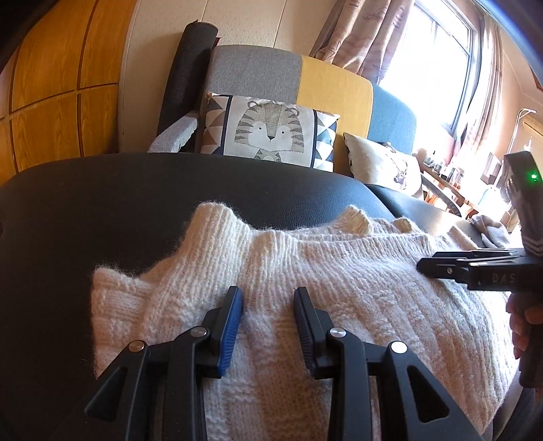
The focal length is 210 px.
Which sits closer to the camera, the white knit sweater at (339, 299) or the black leather seat at (102, 210), in this frame?
the white knit sweater

Work out how far the surface at (145, 260) is from the camera's viewpoint. Roughly is fine.
approx. 15 cm

The black leather seat at (102, 210) and the white knit sweater at (339, 299): distance? Roughly is fine.
approx. 24 cm

I want to know how far the surface at (310, 264) is from the camera. Roughly is fine.
approx. 14 cm

need distance the surface at (145, 260) to the surface at (361, 313)
Roughly is fine.
approx. 16 cm

Say the depth of the surface at (115, 144). Roughly is fine.
approx. 85 cm

